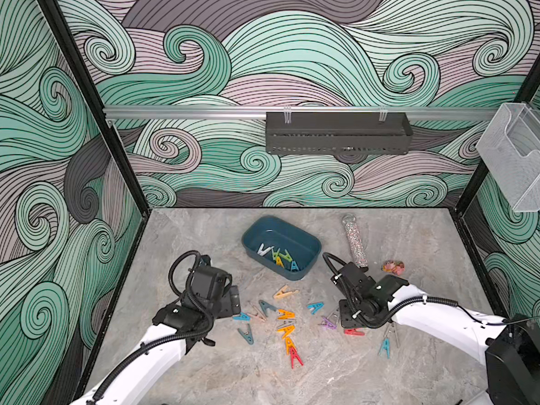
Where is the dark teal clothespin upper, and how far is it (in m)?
(264, 306), 0.968 m
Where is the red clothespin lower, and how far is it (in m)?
(294, 354), 0.879 m
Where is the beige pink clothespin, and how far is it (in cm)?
(259, 315), 94.7 cm
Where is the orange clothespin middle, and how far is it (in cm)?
(286, 331), 92.4 cm
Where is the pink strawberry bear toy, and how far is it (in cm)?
(397, 267), 102.5 cm
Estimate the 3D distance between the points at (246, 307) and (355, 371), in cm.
34.6
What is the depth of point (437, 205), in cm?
126.9
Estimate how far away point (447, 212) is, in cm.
123.4
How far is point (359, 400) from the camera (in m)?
0.816
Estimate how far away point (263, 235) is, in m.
1.139
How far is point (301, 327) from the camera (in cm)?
93.8
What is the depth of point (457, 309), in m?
0.527
